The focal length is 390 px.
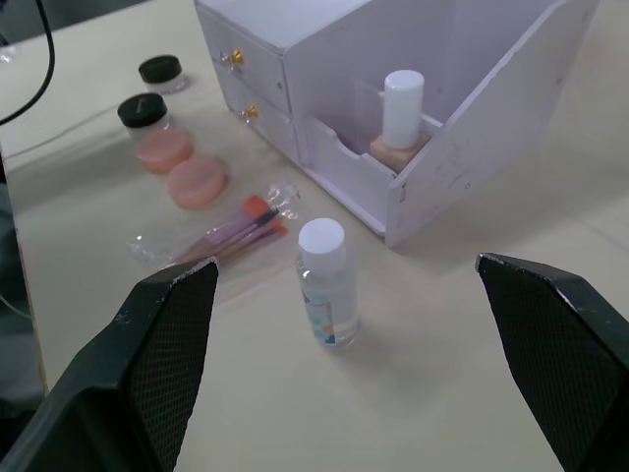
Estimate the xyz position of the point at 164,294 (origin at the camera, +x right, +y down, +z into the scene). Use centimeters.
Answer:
(-2.7, 1.1, 7.0)

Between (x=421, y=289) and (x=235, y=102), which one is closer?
(x=421, y=289)

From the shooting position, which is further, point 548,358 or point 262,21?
point 262,21

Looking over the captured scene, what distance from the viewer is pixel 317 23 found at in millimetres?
288

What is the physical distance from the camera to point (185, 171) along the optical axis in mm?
366

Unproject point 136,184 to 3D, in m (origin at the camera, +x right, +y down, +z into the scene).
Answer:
(-0.178, -0.048, 0.380)

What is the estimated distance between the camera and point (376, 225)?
0.302 m

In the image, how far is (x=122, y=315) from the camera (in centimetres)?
6.6

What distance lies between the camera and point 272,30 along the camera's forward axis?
0.953 feet

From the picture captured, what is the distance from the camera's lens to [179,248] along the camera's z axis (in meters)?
0.322

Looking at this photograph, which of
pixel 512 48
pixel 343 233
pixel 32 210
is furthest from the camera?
pixel 32 210

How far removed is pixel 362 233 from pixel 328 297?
11.7 cm

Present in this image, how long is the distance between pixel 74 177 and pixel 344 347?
33.3 cm

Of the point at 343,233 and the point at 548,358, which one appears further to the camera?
the point at 343,233

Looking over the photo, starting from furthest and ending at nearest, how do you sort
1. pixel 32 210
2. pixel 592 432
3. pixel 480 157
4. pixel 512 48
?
pixel 32 210
pixel 480 157
pixel 512 48
pixel 592 432

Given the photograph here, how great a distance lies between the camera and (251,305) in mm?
281

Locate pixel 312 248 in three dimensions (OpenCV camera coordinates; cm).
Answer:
(-0.2, 0.7, 18.6)

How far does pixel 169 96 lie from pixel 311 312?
0.381m

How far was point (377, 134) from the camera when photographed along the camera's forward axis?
326 mm

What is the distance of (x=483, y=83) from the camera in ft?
0.792

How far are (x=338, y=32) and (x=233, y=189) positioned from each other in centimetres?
16.2

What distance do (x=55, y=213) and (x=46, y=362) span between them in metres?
0.156
